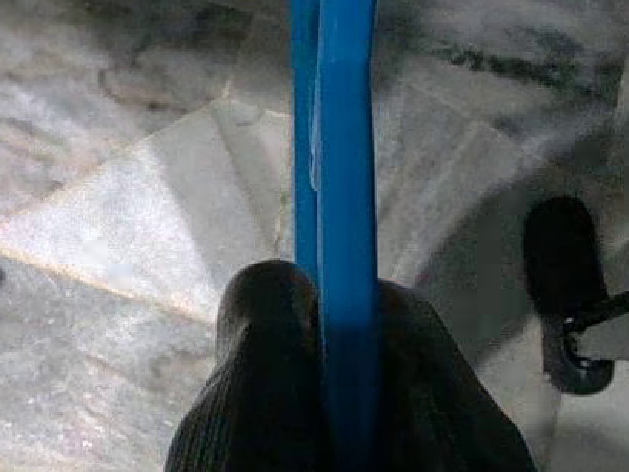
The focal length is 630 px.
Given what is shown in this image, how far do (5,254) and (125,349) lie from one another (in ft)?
0.52

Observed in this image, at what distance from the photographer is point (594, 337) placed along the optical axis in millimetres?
543

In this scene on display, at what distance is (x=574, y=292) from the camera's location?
603mm

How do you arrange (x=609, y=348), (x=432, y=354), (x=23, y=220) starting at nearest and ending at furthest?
(x=432, y=354) < (x=609, y=348) < (x=23, y=220)

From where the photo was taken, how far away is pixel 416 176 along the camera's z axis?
24.64 inches

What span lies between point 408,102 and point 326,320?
58.2cm

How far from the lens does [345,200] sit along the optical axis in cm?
7.1

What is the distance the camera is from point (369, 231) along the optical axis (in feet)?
0.23

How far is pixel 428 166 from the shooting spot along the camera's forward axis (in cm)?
62.6

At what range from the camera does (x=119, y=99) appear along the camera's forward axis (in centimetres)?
62.3

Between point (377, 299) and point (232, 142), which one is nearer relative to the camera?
point (377, 299)

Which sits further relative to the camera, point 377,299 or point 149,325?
point 149,325

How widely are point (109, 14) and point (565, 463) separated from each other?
645mm

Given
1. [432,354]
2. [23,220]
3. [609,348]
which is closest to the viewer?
[432,354]

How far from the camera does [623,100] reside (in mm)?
633

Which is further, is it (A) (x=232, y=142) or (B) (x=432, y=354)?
(A) (x=232, y=142)

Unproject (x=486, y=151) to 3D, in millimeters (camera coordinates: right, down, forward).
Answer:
(169, -82, 628)

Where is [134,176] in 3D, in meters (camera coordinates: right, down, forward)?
(-0.180, -0.059, 0.622)

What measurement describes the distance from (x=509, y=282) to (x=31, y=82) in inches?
20.46

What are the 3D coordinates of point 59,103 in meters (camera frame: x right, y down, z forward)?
(-0.257, -0.132, 0.623)

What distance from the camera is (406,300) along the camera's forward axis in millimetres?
76

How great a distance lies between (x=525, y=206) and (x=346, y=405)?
1.976ft

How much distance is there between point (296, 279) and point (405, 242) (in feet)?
1.80
